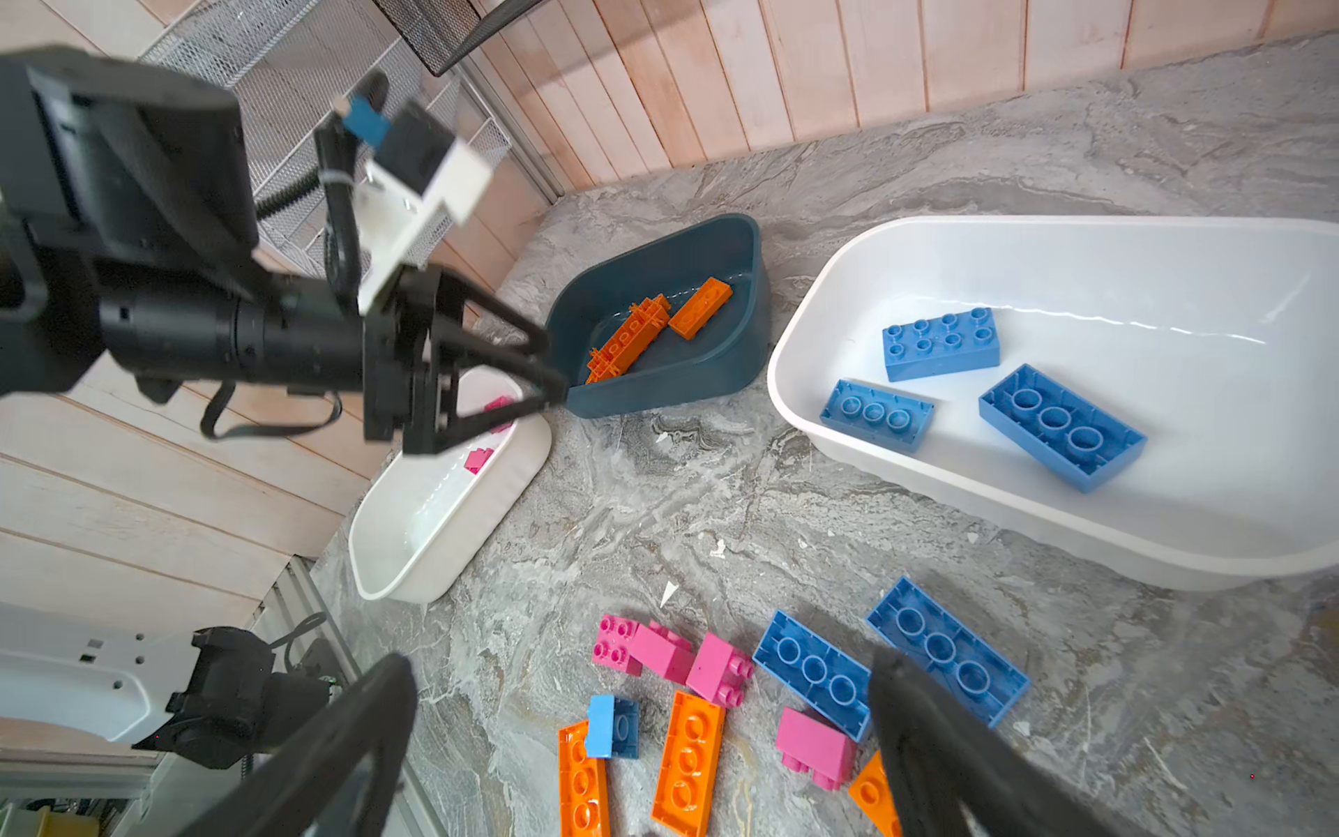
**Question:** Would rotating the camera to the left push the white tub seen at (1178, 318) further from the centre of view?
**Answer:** Yes.

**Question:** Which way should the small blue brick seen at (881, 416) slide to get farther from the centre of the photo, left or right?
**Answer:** Right.

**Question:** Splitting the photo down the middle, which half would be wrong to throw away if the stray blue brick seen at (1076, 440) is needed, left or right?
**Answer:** Right.

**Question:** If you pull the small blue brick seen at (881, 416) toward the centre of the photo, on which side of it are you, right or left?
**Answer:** Left.

